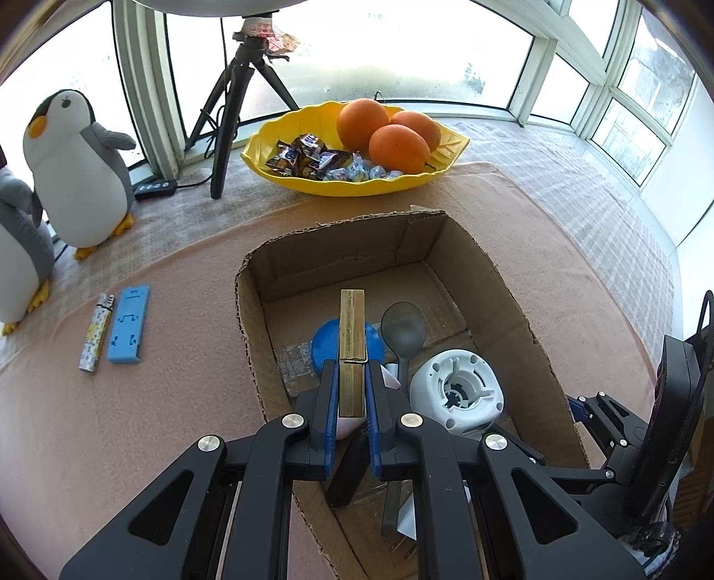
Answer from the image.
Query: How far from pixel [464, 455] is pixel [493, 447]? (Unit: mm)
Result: 9 millimetres
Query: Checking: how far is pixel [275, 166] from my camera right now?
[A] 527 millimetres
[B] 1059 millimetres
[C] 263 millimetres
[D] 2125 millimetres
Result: C
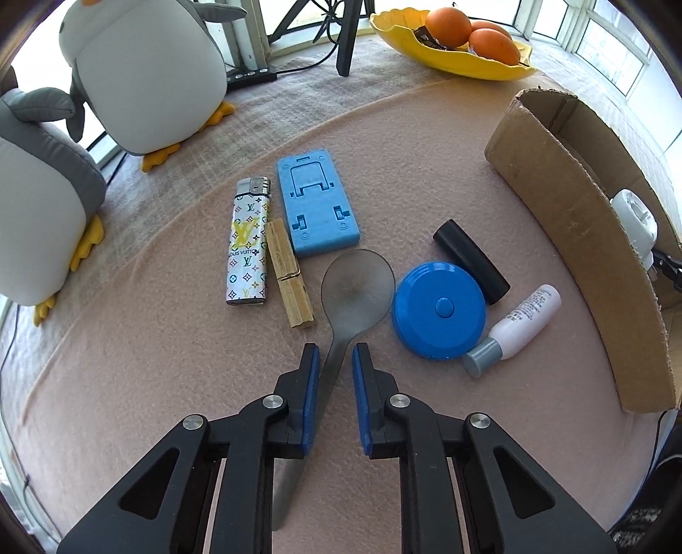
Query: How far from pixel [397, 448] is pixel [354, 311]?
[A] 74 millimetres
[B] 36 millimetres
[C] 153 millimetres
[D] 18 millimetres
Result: A
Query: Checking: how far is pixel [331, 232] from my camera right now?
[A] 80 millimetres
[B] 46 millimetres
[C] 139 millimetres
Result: C
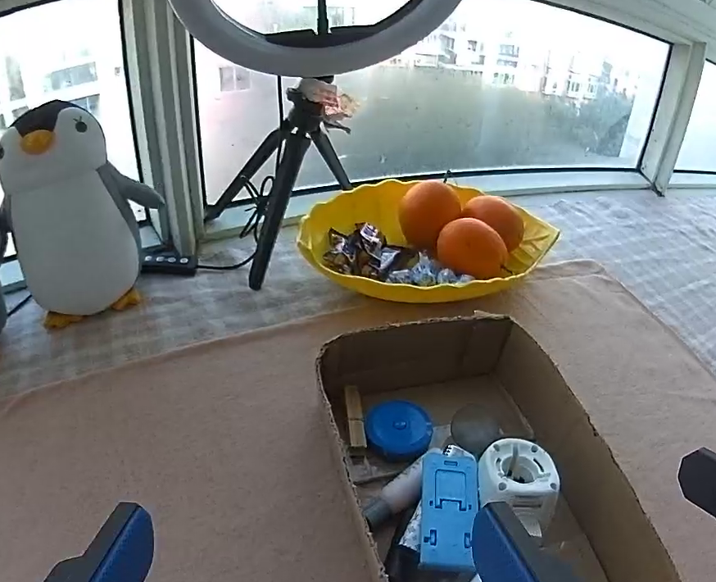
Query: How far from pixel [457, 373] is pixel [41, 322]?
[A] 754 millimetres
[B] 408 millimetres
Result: B
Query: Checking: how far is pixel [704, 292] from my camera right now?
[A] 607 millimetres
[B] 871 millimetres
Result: A
